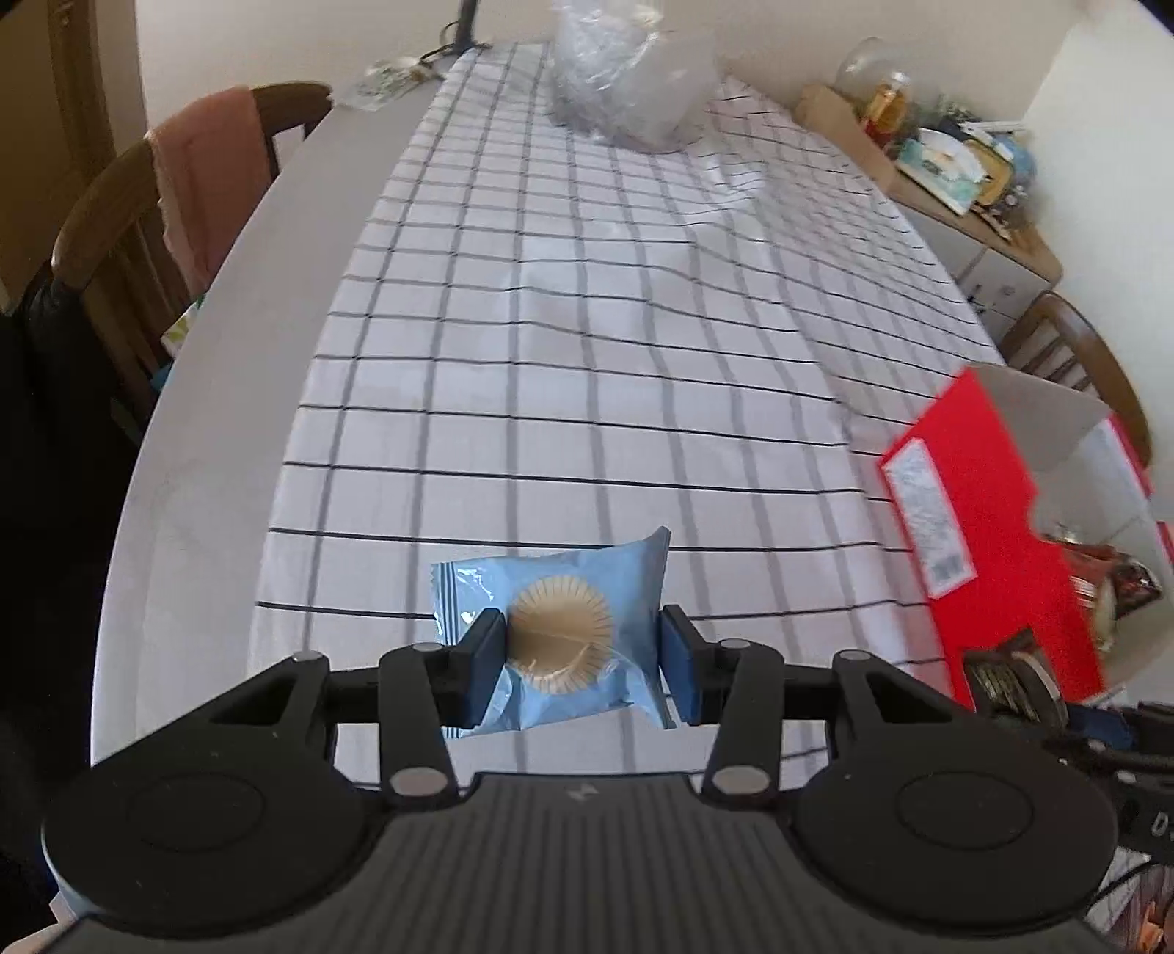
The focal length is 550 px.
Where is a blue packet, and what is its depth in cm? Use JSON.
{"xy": [580, 610], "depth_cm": 14.4}
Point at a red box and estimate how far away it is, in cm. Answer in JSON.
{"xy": [1012, 455], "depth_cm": 24.0}
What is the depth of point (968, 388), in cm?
27.0
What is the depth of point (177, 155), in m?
0.411
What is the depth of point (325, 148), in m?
0.443
